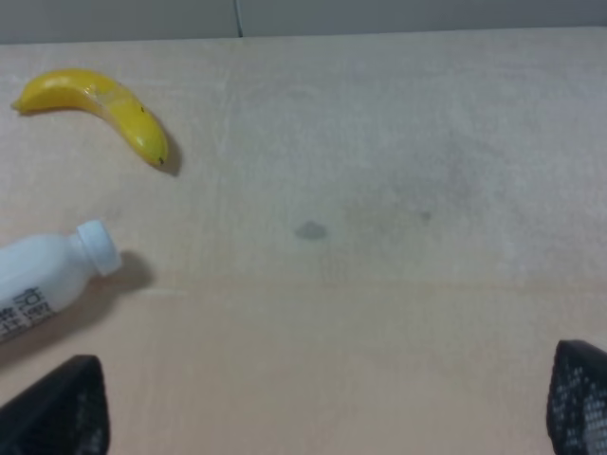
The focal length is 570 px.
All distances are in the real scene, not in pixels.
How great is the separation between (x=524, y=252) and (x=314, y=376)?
17.6cm

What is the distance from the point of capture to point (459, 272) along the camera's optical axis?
0.398 metres

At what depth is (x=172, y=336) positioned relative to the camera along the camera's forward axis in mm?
374

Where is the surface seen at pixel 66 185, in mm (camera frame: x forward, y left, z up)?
(458, 186, 37)

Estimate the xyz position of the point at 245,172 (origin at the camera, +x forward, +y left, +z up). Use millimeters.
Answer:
(460, 45, 48)

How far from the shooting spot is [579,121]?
0.490 meters

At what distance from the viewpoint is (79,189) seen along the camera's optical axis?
17.88 inches

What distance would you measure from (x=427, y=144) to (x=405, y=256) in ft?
0.385

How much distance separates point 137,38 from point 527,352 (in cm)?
45.1

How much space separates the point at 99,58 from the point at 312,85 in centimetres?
21.0

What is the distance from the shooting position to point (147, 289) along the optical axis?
1.301 ft

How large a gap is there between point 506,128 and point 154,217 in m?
0.300

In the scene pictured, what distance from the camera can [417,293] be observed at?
1.274 ft

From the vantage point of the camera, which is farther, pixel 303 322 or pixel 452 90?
pixel 452 90

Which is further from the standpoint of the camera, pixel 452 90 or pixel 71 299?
pixel 452 90

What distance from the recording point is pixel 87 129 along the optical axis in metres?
0.495

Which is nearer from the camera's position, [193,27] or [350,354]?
[350,354]

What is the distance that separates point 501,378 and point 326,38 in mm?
364

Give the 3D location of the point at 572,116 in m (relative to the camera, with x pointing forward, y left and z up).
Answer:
(0.494, -0.232, 0.099)

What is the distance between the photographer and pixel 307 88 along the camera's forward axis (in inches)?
20.48

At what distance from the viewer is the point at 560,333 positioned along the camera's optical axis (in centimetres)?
36.7
